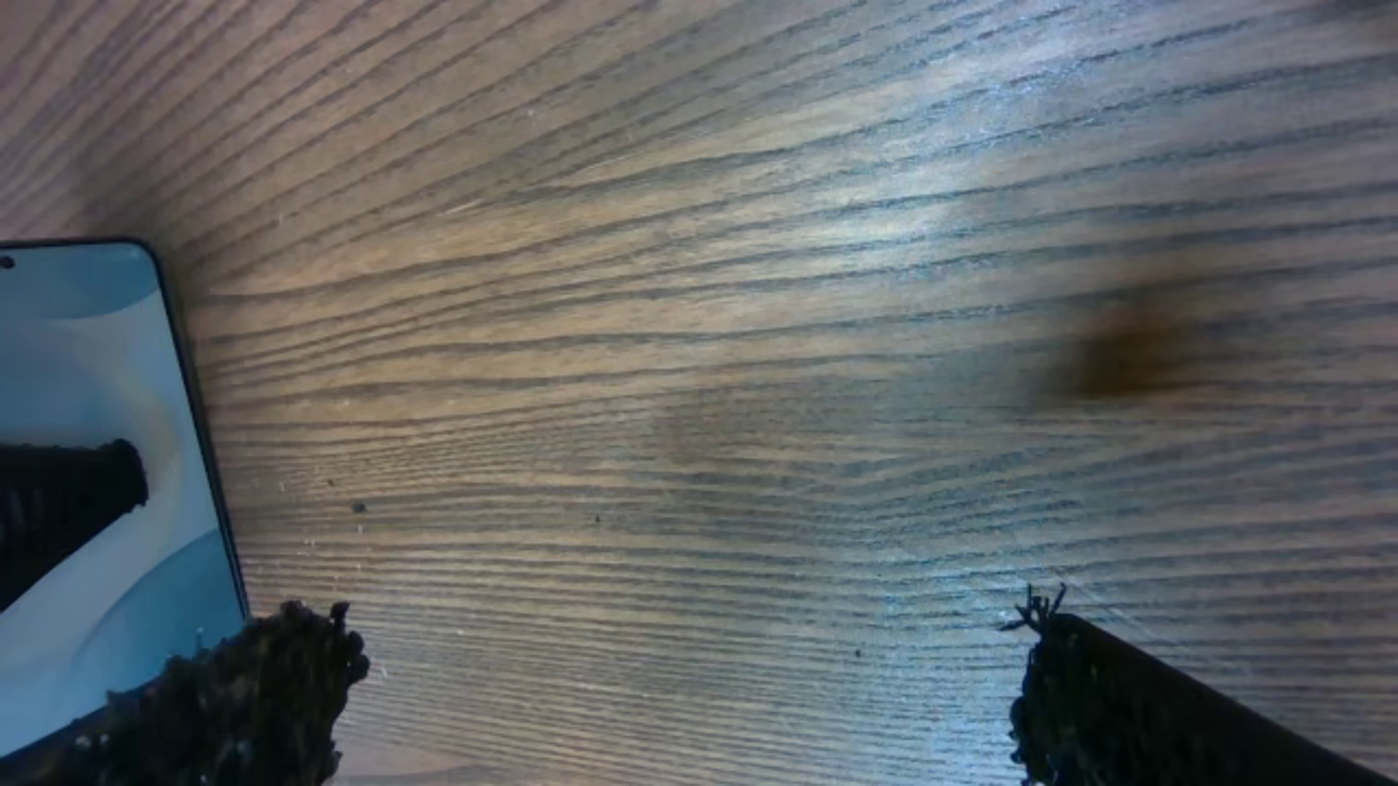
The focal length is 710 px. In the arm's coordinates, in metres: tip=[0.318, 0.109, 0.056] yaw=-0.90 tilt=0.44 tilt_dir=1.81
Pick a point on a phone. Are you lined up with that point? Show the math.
Phone: pixel (123, 597)
Spot straight below the gripper: (812, 483)
Error right in the picture ~ -0.208 m
Error up in the picture ~ -0.061 m
Picture right, in the arm's axes = (cos(yaw), sin(yaw)) = (cos(-0.90), sin(-0.90)) = (0.622, -0.783)
Picture up, in the arm's axes = (-sin(yaw), cos(yaw)) = (0.783, 0.622)
Move = error right * picture right + error up * picture up = -0.208 * (0.622, -0.783) + (-0.061) * (0.783, 0.622) = (-0.177, 0.125) m
Goal = tip + move = (0.318, 0.109) + (-0.177, 0.125) = (0.141, 0.234) m
Distance to move = sqrt((-0.177)**2 + 0.125**2) = 0.217 m
Lined up (within 0.02 m)? 0.217 >= 0.02, so no
